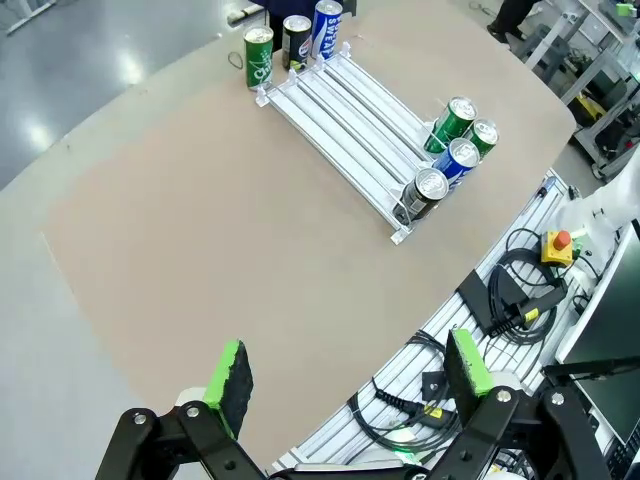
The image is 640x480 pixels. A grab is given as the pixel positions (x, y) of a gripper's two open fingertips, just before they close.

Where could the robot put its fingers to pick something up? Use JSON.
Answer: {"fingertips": [[406, 176], [441, 208]]}

